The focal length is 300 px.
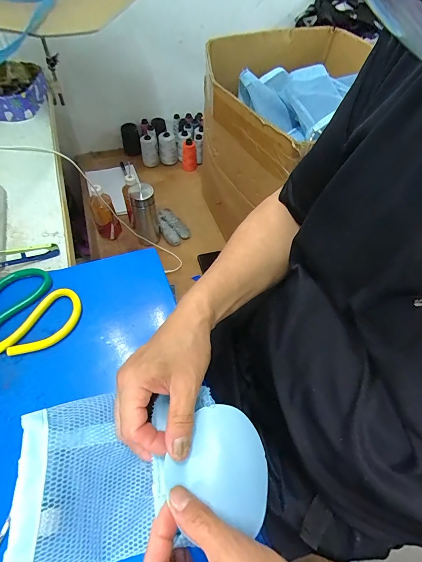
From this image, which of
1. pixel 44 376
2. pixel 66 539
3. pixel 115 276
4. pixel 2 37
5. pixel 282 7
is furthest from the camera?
pixel 282 7

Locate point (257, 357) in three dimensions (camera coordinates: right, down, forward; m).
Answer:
(0.072, 0.117, 0.462)

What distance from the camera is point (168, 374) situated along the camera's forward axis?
10.16 inches

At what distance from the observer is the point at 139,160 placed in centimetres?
125.2

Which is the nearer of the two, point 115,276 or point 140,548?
point 140,548

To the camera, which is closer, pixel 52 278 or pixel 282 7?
pixel 52 278

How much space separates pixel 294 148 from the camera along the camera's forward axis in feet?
1.685

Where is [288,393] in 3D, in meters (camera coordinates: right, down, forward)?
(0.076, 0.111, 0.296)

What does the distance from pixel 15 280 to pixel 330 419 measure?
0.392 meters

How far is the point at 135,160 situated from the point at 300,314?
117.3 cm

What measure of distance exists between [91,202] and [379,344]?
2.829ft

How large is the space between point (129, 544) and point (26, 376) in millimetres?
194

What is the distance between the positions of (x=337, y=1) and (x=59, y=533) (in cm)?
142.7

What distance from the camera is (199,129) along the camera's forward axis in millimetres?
1159

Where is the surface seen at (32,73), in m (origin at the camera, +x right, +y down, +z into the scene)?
(-0.420, -0.488, 0.706)

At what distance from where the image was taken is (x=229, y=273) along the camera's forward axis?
1.079 ft

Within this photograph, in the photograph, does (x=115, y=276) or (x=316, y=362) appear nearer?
(x=316, y=362)

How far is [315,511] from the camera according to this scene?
350mm

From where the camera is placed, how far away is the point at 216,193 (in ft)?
2.893

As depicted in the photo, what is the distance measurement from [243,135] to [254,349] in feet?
1.453

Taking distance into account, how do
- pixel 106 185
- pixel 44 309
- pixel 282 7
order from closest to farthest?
pixel 44 309, pixel 282 7, pixel 106 185

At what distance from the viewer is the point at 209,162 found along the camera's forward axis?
2.754 feet

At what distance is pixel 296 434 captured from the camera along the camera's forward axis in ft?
0.967
